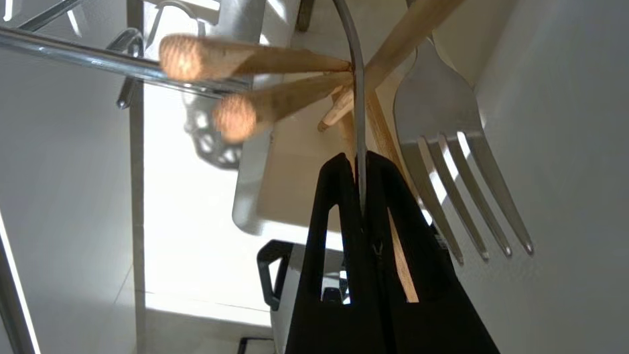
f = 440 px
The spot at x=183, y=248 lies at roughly 1.17 m from the camera.
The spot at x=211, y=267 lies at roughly 1.22 m from the camera.
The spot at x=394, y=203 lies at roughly 0.11 m from the camera.
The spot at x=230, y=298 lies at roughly 1.30 m from the camera.
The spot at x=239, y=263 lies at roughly 1.21 m from the camera.
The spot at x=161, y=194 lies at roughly 1.07 m from the camera.
